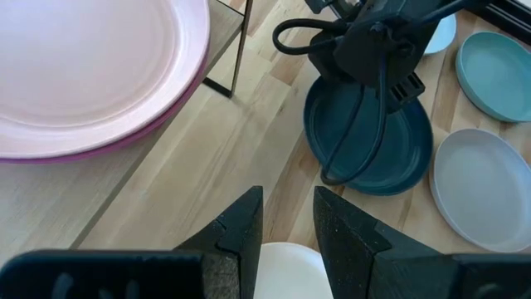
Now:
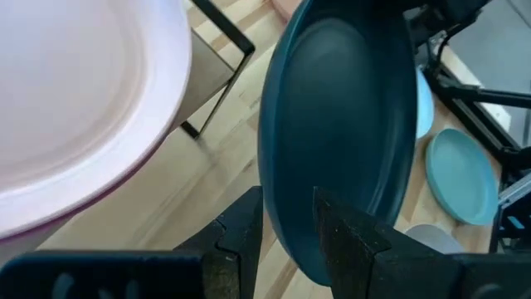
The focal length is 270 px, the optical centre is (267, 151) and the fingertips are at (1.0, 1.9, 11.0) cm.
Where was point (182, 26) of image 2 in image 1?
out of view
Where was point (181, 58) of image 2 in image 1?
[200, 14]
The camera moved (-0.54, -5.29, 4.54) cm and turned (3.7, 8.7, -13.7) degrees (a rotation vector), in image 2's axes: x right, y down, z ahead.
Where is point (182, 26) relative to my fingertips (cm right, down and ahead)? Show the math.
In image 1: out of view, so can't triangulate
Estimated depth ~ 15.3 cm
Right of the camera = (x - centre x) * depth / focal length = (182 - 267) * 15.3 / 270 = -4.8 cm
Down from the camera = (y - centre y) * depth / focal length = (26 - 151) * 15.3 / 270 = -7.1 cm
Offset = (right, down, depth) - fingertips = (-4.8, -7.1, 15.3) - (1.0, 1.9, 11.0) = (-5.8, -9.0, 4.3) cm
Would closing now pinch that exact spot? no
